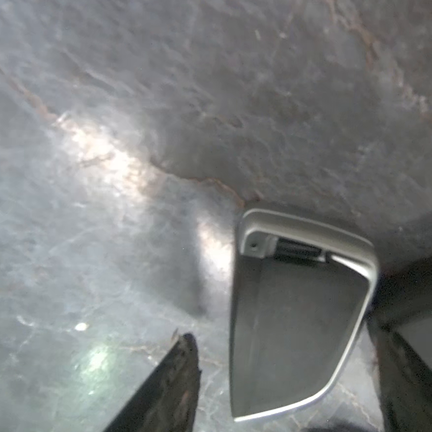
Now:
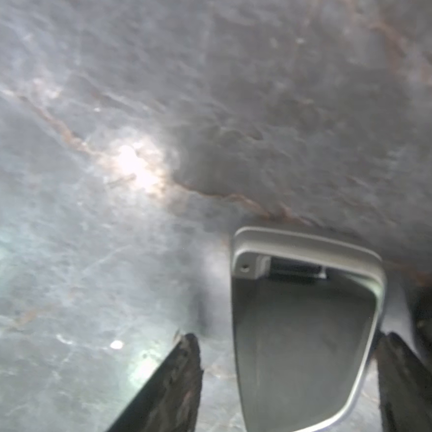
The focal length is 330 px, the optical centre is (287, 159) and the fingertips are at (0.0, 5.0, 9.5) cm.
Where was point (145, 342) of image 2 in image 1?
[111, 325]
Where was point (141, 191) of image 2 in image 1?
[117, 171]
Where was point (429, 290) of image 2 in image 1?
[387, 277]
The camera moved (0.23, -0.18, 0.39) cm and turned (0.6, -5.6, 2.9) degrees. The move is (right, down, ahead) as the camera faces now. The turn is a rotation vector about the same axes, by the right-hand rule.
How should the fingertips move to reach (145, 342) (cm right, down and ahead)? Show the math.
Match in image 1: (111, 325)
Lens distortion: small
Corrected for the turn = (111, 325) rotated by (-0.6, 5.6, -2.9) degrees = (158, 329)
Parallax in x = 158 - 145 = 13 px
Pixels from centre = 158 - 287 = -129 px
Depth = (focal length * move right - pixels from centre * move ahead) / parallax = (330 * 0.23 - (-129) * 0.39) / 13 = (75.9 - (-50.31)) / 13 = 126.21 / 13 = 9.7 cm
Right of the camera ~ -4.2 cm
Down from the camera ~ 5.0 cm
From the fingertips = (right, down, depth) - fingertips = (-4.2, 5.0, 9.7) - (0.0, 5.0, 9.5) = (-4.2, 0.0, 0.2) cm
Would the fingertips close on that exact spot? maybe
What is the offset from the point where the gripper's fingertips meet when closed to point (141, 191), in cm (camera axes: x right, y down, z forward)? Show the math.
Match in image 1: (117, 171)
Lens distortion: small
Corrected for the turn = (117, 171) rotated by (-0.6, 5.6, -2.9) degrees = (157, 181)
Parallax in x = 157 - 141 = 16 px
Pixels from centre = 157 - 287 = -130 px
Depth = (focal length * move right - pixels from centre * move ahead) / parallax = (330 * 0.23 - (-130) * 0.39) / 16 = (75.9 - (-50.7)) / 16 = 126.6 / 16 = 7.9 cm
Right of the camera = (x - centre x) * depth / focal length = (141 - 287) * 7.9 / 330 = -3.5 cm
Down from the camera = (y - centre y) * depth / focal length = (191 - 159) * 7.9 / 330 = 0.8 cm
From the fingertips = (right, down, depth) - fingertips = (-3.5, 0.8, 7.9) - (0.0, 5.0, 9.5) = (-3.5, -4.2, -1.6) cm
Would the fingertips close on that exact spot? no
